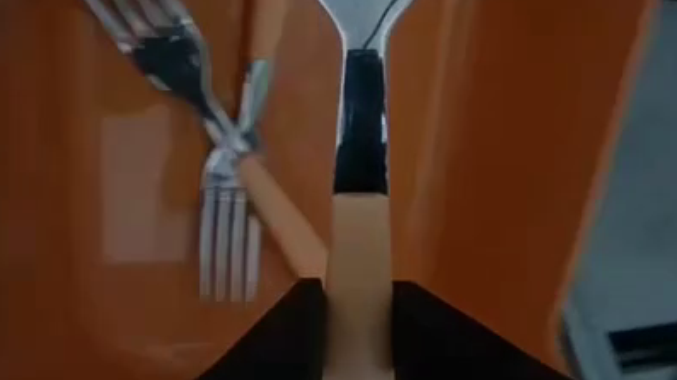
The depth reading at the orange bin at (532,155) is 21.9 cm.
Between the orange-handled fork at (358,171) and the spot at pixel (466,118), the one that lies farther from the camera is the spot at pixel (466,118).
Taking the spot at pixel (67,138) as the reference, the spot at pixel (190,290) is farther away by 3.9 cm.
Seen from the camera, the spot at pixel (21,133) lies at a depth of 18.3 cm.
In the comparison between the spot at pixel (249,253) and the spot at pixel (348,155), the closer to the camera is the spot at pixel (348,155).
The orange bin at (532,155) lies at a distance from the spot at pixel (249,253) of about 12.1 cm.
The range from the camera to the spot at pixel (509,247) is 22.7 cm.
